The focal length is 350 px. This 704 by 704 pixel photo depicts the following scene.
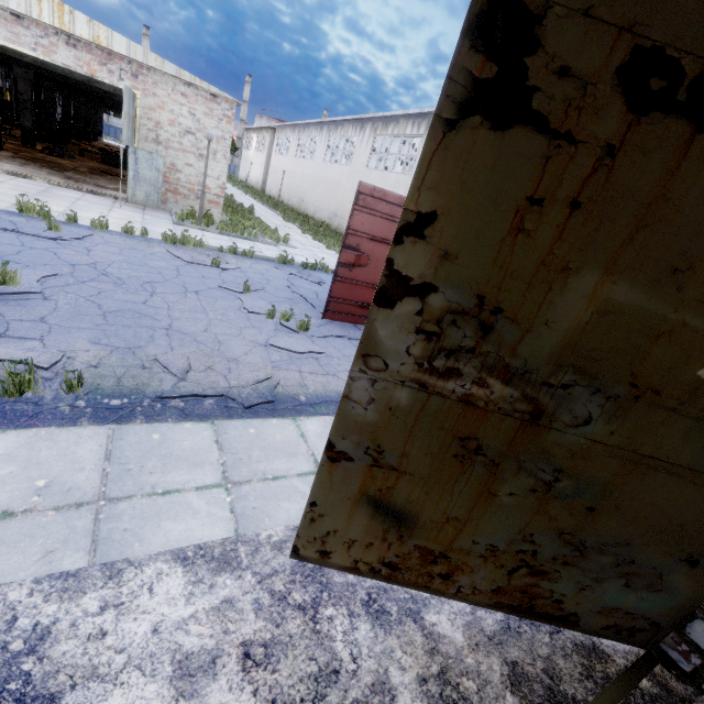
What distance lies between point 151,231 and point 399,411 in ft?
40.6

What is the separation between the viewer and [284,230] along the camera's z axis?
68.6 feet

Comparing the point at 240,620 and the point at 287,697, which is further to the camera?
the point at 240,620

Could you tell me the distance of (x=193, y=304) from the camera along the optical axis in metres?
7.07

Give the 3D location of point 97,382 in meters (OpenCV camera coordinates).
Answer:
(-3.01, 0.36, 4.16)

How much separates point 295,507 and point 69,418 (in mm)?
2455

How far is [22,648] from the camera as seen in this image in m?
1.92

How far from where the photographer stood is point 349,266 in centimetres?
797

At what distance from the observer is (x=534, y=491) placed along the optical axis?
212 centimetres

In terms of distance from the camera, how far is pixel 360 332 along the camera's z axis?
8328mm

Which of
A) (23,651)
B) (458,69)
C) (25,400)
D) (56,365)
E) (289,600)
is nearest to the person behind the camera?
(458,69)

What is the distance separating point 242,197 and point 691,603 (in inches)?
1461

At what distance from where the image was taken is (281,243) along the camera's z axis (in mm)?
16469

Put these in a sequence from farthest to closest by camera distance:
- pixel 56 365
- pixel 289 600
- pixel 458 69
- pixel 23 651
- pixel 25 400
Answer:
pixel 56 365 → pixel 25 400 → pixel 289 600 → pixel 23 651 → pixel 458 69

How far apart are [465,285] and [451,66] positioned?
86 centimetres

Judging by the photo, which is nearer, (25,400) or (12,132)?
(25,400)

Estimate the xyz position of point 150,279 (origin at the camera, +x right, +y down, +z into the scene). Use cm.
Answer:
(-435, -155, 758)

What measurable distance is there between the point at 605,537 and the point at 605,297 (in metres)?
1.59

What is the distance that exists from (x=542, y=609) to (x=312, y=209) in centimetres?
3316

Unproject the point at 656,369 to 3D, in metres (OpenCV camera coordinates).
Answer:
(1.54, 0.09, 1.79)

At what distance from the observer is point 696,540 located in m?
2.20

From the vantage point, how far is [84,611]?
216cm

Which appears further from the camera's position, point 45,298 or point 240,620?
point 45,298
